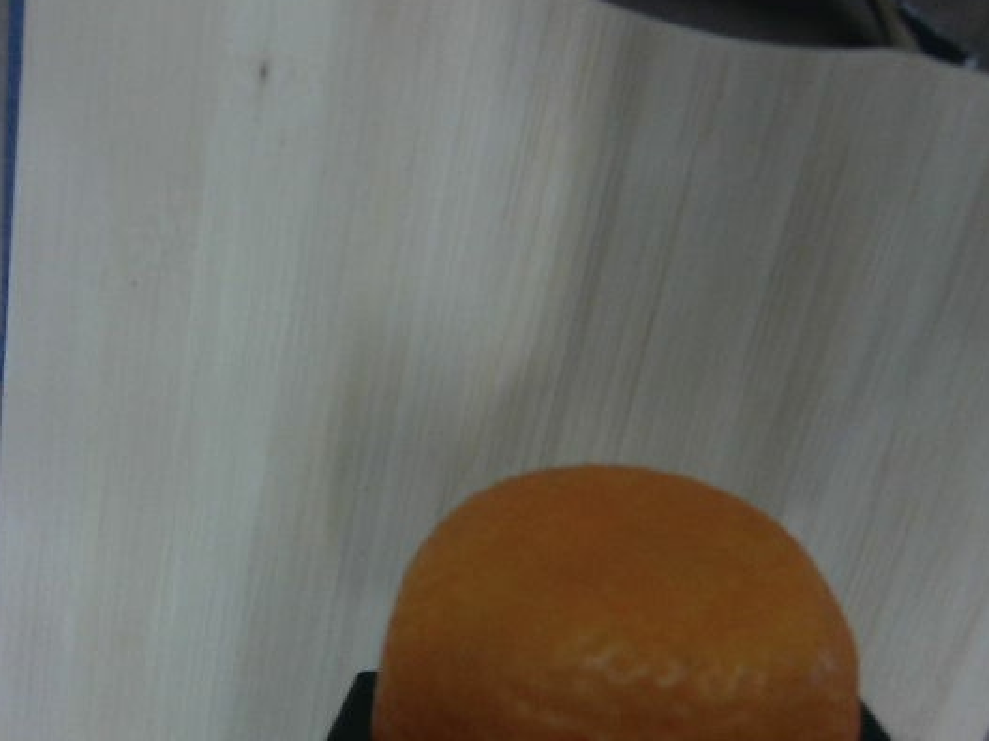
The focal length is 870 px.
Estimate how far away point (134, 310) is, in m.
0.19
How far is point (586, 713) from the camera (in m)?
0.12
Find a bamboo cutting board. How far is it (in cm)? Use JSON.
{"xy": [391, 227], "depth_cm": 18.2}
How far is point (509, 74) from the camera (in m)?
0.17
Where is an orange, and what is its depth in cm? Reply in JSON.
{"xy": [620, 657], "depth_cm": 12.1}
